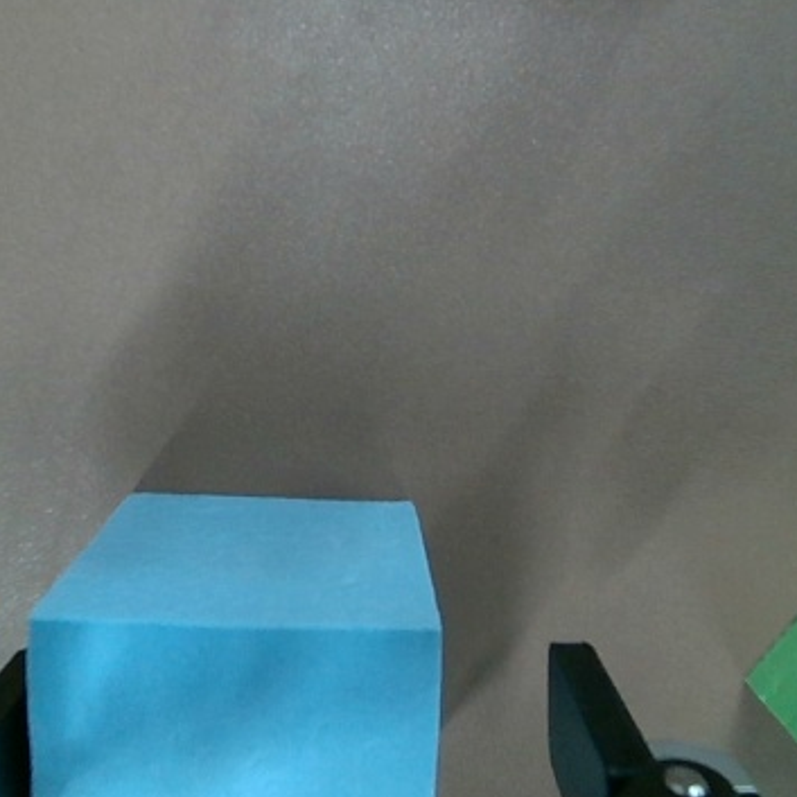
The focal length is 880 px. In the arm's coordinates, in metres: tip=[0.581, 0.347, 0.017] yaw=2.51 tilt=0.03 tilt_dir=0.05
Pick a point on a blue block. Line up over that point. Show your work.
Blue block: at (235, 649)
Going straight down, the gripper lands at: (306, 664)
Offset right in the picture ≈ -0.006 m
Offset up in the picture ≈ 0.024 m
Picture right, in the arm's axes = (cos(yaw), sin(yaw)) = (cos(2.51), sin(2.51)) = (-0.807, 0.590)
Picture up, in the arm's axes = (-sin(yaw), cos(yaw)) = (-0.590, -0.807)
Move = offset right × picture right + offset up × picture up = -0.006 × (-0.807, 0.590) + 0.024 × (-0.590, -0.807) = (-0.009, -0.023) m
Goal = tip + move = (0.581, 0.347) + (-0.009, -0.023) = (0.572, 0.324) m
Length of the move = √((-0.009)² + (-0.023)²) = 0.025 m
Lined up before moving (within 0.02 m)? 0.025 ≥ 0.02, so no
